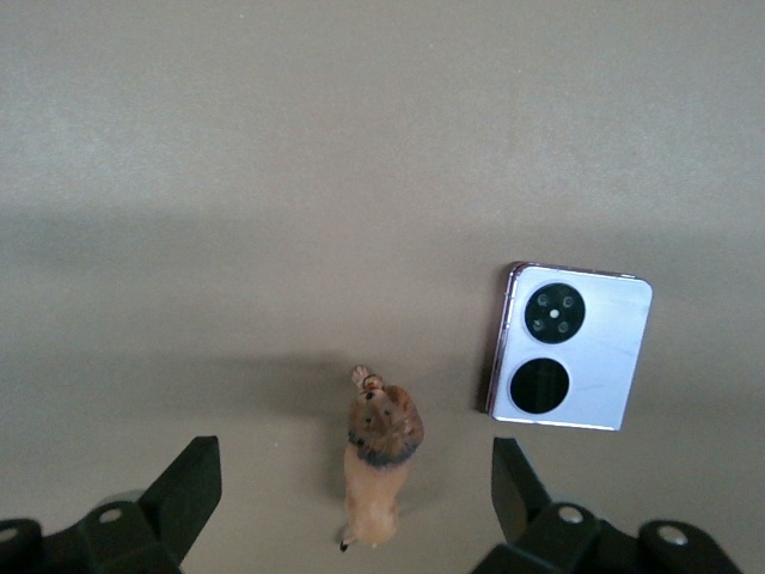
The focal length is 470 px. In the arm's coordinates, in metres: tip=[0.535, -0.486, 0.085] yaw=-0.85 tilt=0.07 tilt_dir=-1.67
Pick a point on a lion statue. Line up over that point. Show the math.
Lion statue: pixel (380, 460)
Where the gripper would land: (357, 438)
Gap right in the picture: about 0.009 m
Gap up in the picture: about -0.007 m
Picture right, in the arm's axes = (cos(yaw), sin(yaw)) = (cos(-0.85), sin(-0.85)) = (0.660, -0.751)
Picture up, in the arm's axes = (-sin(yaw), cos(yaw)) = (0.751, 0.660)
Move = gap right * picture right + gap up * picture up = 0.009 * (0.660, -0.751) + (-0.007) * (0.751, 0.660) = (0.001, -0.011) m
Goal = tip + move = (0.535, -0.486) + (0.001, -0.011) = (0.536, -0.497) m
Length of the move = sqrt(0.001^2 + (-0.011)^2) = 0.011 m
Lined up before moving (within 0.02 m)? 0.011 < 0.02, so yes
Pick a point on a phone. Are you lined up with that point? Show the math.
Phone: pixel (571, 348)
Where the gripper would land: (357, 438)
Gap right in the picture: about 0.111 m
Gap up in the picture: about 0.021 m
Picture right, in the arm's axes = (cos(yaw), sin(yaw)) = (cos(-0.85), sin(-0.85)) = (0.660, -0.751)
Picture up, in the arm's axes = (-sin(yaw), cos(yaw)) = (0.751, 0.660)
Move = gap right * picture right + gap up * picture up = 0.111 * (0.660, -0.751) + 0.021 * (0.751, 0.660) = (0.089, -0.070) m
Goal = tip + move = (0.535, -0.486) + (0.089, -0.070) = (0.624, -0.556) m
Length of the move = sqrt(0.089^2 + (-0.070)^2) = 0.113 m
Lined up (within 0.02 m)? 0.113 >= 0.02, so no
